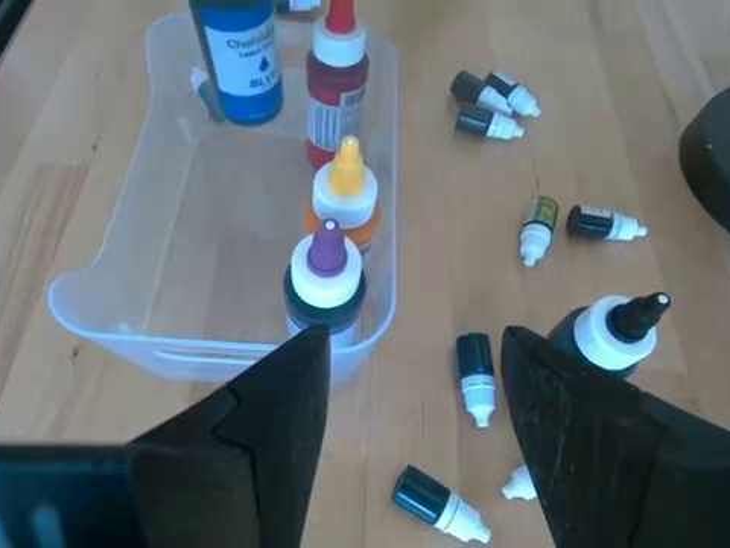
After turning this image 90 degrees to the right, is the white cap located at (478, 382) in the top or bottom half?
bottom
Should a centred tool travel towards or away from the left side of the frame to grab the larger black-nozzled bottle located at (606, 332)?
away from
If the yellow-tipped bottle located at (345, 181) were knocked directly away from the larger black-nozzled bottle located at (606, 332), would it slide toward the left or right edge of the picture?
left
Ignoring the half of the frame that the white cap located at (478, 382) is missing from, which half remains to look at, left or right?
right
